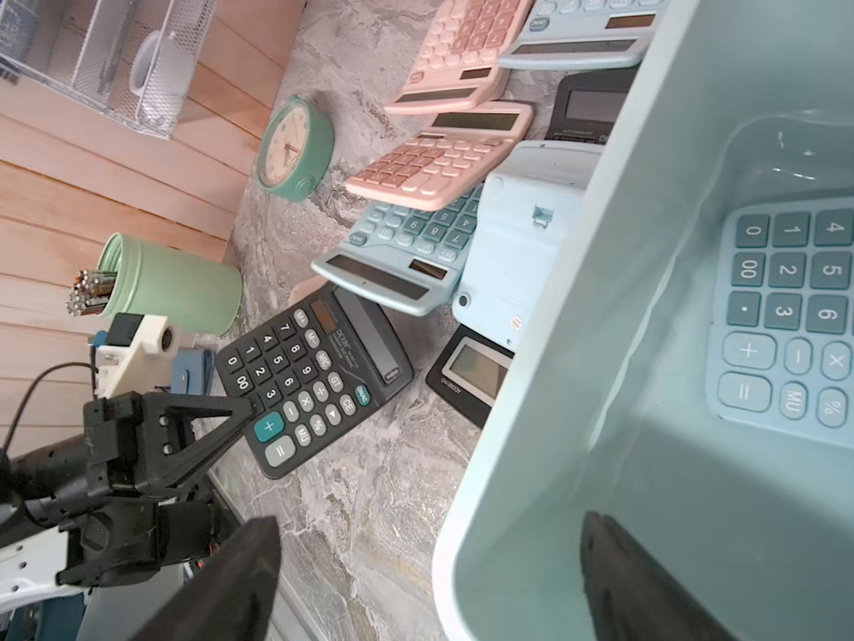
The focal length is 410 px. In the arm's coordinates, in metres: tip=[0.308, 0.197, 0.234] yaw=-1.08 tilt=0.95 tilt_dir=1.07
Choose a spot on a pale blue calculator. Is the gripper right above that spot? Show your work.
Pale blue calculator: at (851, 322)
Spot straight below the gripper: (644, 472)
Gap right in the picture ≈ 0.106 m
Gap up in the picture ≈ 0.071 m
Picture right, in the arm's axes = (cos(yaw), sin(yaw)) = (cos(-1.08), sin(-1.08)) = (0.471, -0.882)
Picture up, in the arm's axes = (-sin(yaw), cos(yaw)) = (0.882, 0.471)
Move = gap right × picture right + gap up × picture up = 0.106 × (0.471, -0.882) + 0.071 × (0.882, 0.471) = (0.113, -0.060) m
New position = tip + move = (0.308, 0.197) + (0.113, -0.060) = (0.421, 0.137) m
Length of the move = √(0.113² + (-0.060)²) = 0.128 m
Lined up (within 0.02 m)? 0.128 ≥ 0.02, so no
